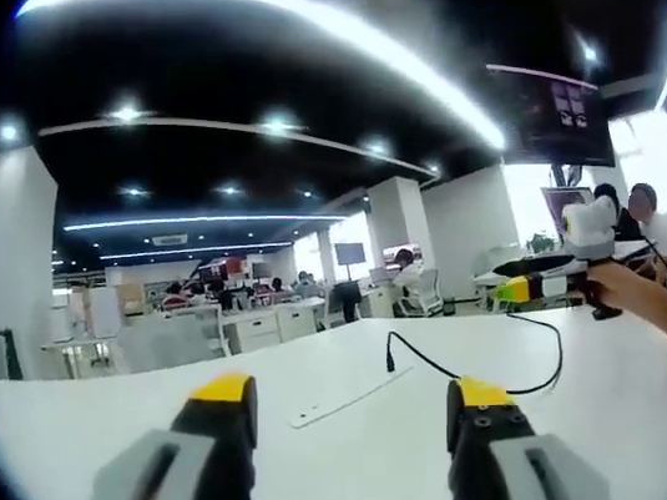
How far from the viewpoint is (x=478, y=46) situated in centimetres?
168.6

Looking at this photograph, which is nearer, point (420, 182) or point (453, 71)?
point (453, 71)

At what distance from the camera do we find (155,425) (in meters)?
0.328

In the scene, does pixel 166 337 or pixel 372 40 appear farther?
pixel 372 40

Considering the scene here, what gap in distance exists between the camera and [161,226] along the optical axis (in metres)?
4.621

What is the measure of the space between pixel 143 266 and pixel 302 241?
13.174ft

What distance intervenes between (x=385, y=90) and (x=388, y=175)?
2.403 metres

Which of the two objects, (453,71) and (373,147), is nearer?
(453,71)

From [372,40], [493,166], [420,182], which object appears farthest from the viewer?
[420,182]

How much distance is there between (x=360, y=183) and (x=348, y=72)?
2.965m

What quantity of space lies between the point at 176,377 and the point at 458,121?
13.231 ft

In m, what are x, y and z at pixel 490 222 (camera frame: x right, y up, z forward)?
(3.079, 0.551, 4.508)

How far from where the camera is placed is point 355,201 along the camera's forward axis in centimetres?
619.2

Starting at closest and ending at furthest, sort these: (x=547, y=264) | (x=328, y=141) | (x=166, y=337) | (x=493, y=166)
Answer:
(x=547, y=264), (x=166, y=337), (x=328, y=141), (x=493, y=166)

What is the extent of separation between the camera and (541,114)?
607 millimetres

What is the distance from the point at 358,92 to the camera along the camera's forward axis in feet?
8.378

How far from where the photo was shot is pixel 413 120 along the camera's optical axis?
3.145 m

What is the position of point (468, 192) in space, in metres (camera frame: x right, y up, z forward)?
(2.789, 1.206, 4.886)

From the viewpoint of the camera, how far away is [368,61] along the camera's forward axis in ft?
6.833

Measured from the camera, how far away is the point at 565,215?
23.6 cm

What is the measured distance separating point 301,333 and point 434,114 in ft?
10.351

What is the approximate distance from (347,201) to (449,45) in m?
4.363

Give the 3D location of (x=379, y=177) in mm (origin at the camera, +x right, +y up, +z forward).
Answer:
(892, 1412, 4957)
